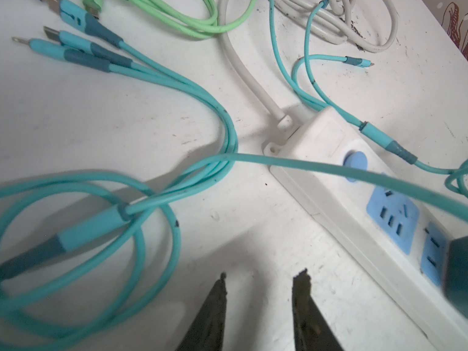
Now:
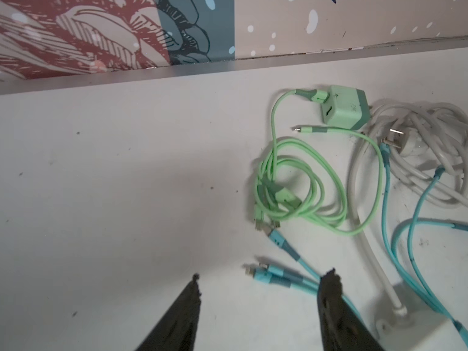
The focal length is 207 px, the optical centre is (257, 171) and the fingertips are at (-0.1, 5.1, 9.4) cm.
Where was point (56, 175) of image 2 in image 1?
out of view
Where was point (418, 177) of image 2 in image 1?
[305, 7]
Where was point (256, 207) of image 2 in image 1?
out of view
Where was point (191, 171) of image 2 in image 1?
out of view
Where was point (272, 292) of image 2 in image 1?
[74, 76]
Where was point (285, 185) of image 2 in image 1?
out of view
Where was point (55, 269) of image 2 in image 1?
out of view
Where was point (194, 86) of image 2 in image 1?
out of view
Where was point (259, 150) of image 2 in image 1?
out of view
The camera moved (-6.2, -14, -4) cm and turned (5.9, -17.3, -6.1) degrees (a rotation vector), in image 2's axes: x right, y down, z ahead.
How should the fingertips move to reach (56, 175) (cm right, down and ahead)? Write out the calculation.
Match in image 1: out of view, so can't triangulate
Depth ~ 18.2 cm
Right of the camera = (x - centre x) * depth / focal length = (56 - 257) * 18.2 / 207 = -17.7 cm
Down from the camera = (y - centre y) * depth / focal length = (175 - 171) * 18.2 / 207 = 0.4 cm
From the fingertips = (right, down, depth) - fingertips = (-17.7, 0.4, 18.2) - (-0.1, 5.1, 9.4) = (-17.6, -4.7, 8.8) cm
Would closing now pinch that exact spot? no
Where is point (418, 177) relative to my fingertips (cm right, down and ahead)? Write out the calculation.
Match in image 1: (305, 7)
Lens distortion: small
With the camera's turn undone = (305, 7) rotated by (-5.9, 17.3, 6.1) degrees = (389, 30)
Disparity in y = 30 - 177 = -147 px
Pixels from centre = 30 - 171 = -141 px
Depth = (focal length * move down - pixels from centre * move ahead) / disparity = (207 * (-14) - (-141) * (-4)) / (-147) = (-2898 - 564) / (-147) = -3462 / (-147) = 23.6 cm
Right of the camera = (x - centre x) * depth / focal length = (418 - 257) * 23.6 / 207 = 18.4 cm
Down from the camera = (y - centre y) * depth / focal length = (177 - 171) * 23.6 / 207 = 0.7 cm
From the fingertips = (right, down, depth) - fingertips = (18.4, 0.7, 23.6) - (-0.1, 5.1, 9.4) = (18.5, -4.4, 14.2) cm
Would closing now pinch that exact spot? no
